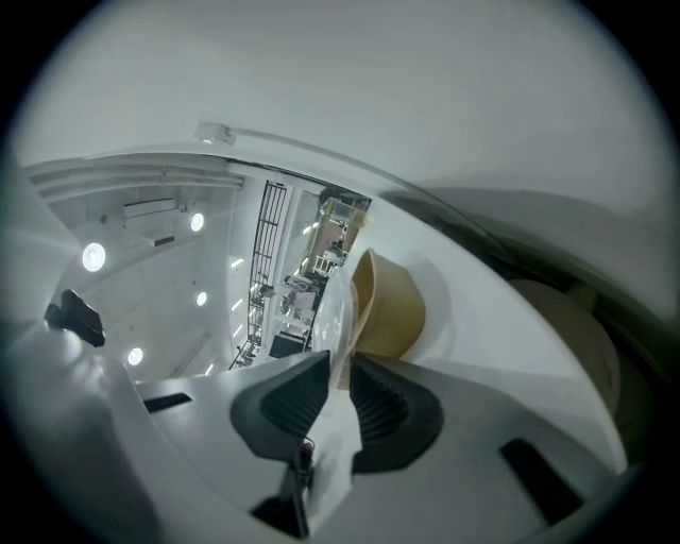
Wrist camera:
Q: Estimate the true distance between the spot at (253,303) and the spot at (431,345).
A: 6641 mm
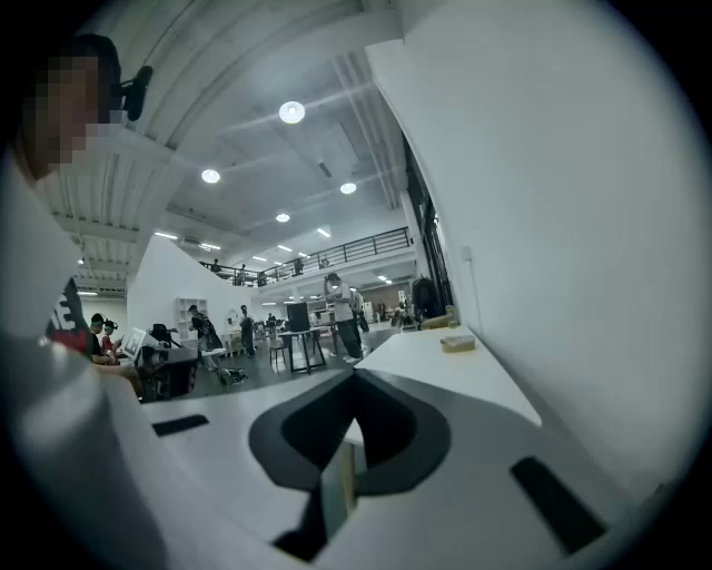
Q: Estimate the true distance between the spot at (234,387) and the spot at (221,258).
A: 7431 mm
